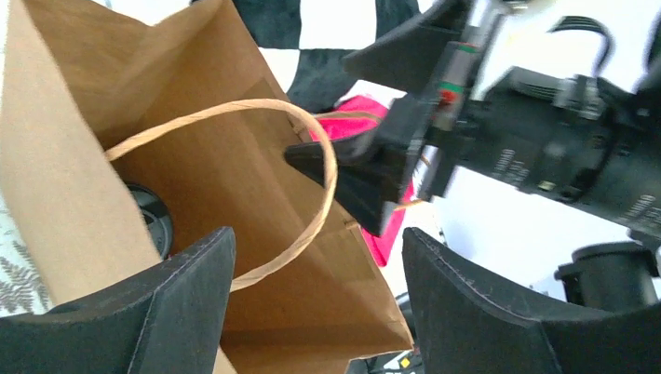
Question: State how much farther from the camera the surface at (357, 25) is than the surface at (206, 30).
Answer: 350 mm

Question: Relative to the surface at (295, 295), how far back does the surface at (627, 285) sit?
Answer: 67 mm

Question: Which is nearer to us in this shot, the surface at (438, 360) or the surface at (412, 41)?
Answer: the surface at (438, 360)

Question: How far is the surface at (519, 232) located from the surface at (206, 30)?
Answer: 795 mm

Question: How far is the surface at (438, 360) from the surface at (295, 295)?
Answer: 226 mm

